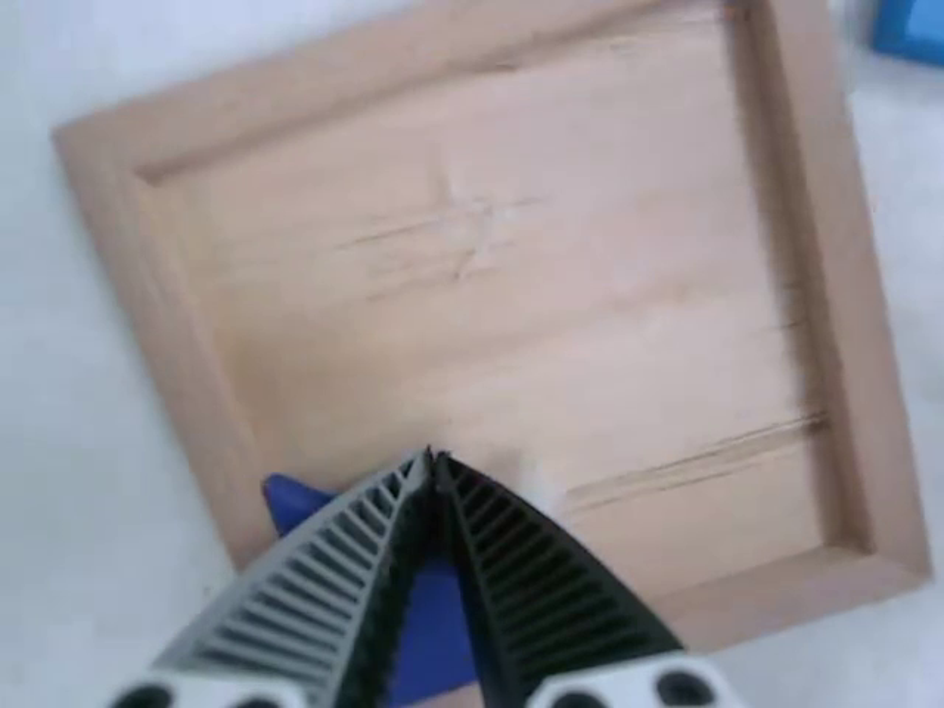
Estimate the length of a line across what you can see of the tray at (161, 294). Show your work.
True span ≈ 12.6 cm
Edges: (165, 404), (876, 266)
Span in pixels = √((876 - 165)² + (404 - 266)²) = 724 px
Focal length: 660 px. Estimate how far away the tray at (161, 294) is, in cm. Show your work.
Distance = focal length × true span / span in pixels = 660 × 12.6 / 724 = 11.5 cm
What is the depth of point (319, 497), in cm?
12.0
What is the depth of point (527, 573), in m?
0.096
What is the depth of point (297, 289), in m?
0.114
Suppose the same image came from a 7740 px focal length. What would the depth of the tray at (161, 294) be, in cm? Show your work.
Distance = focal length × true span / span in pixels = 7740 × 12.6 / 724 = 134.7 cm
